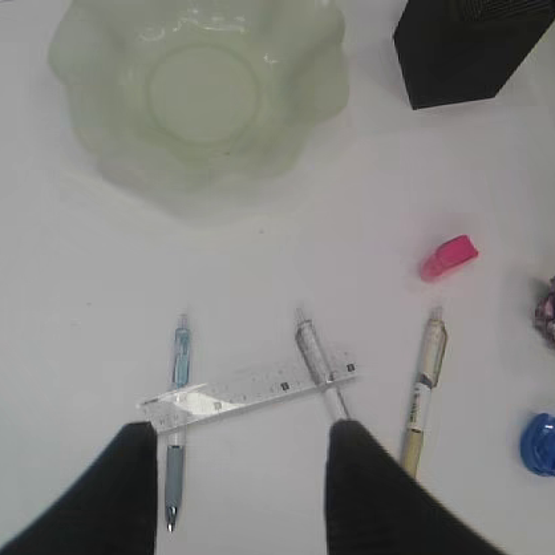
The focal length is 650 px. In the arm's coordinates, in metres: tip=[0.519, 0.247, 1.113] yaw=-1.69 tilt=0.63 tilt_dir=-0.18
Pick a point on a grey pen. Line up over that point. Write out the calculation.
Grey pen: pixel (174, 465)
Going straight down, the gripper lands at: (213, 470)
Gap right in the picture ≈ -0.027 m
Gap up in the picture ≈ 0.003 m
Picture right, in the arm's axes = (cos(yaw), sin(yaw)) = (cos(-1.69), sin(-1.69)) = (-0.119, -0.993)
Picture up, in the arm's axes = (-sin(yaw), cos(yaw)) = (0.993, -0.119)
Move = gap right × picture right + gap up × picture up = -0.027 × (-0.119, -0.993) + 0.003 × (0.993, -0.119) = (0.006, 0.026) m
New position = tip + move = (0.519, 0.247) + (0.006, 0.026) = (0.525, 0.273) m
Distance to move = √(0.006² + 0.026²) = 0.027 m
Already lined up (within 0.02 m)? 0.027 ≥ 0.02, so no
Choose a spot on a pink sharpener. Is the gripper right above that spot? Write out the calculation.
Pink sharpener: pixel (458, 251)
Going straight down, the gripper lands at: (213, 470)
Gap right in the picture ≈ 0.172 m
Gap up in the picture ≈ 0.154 m
Picture right, in the arm's axes = (cos(yaw), sin(yaw)) = (cos(-1.69), sin(-1.69)) = (-0.119, -0.993)
Picture up, in the arm's axes = (-sin(yaw), cos(yaw)) = (0.993, -0.119)
Move = gap right × picture right + gap up × picture up = 0.172 × (-0.119, -0.993) + 0.154 × (0.993, -0.119) = (0.132, -0.189) m
New position = tip + move = (0.519, 0.247) + (0.132, -0.189) = (0.651, 0.058) m
Distance to move = √(0.132² + (-0.189)²) = 0.231 m
Lined up (within 0.02 m)? 0.231 ≥ 0.02, so no
